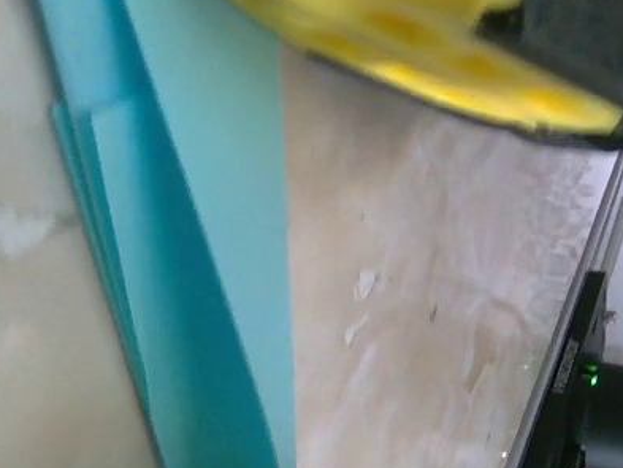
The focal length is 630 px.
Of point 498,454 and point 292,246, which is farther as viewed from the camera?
point 498,454

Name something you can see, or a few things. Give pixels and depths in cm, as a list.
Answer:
- paper [205,238]: 8.0 cm

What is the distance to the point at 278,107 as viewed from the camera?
9.7cm

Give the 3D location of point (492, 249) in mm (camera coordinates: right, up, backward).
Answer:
(61, -6, -214)

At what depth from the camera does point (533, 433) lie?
0.291 m

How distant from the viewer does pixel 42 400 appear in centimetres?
6.7

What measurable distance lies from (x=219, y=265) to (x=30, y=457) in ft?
0.106

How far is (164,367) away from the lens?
0.079 meters

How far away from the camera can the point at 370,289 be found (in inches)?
5.35

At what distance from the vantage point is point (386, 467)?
150 millimetres

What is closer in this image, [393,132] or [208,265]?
[208,265]

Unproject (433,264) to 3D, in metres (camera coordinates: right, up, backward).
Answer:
(0.032, -0.008, -0.167)

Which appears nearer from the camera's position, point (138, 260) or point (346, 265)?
point (138, 260)

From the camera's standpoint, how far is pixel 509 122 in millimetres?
99

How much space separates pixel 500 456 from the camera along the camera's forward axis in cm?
25.0

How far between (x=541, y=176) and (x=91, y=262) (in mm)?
231

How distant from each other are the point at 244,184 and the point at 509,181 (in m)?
0.159
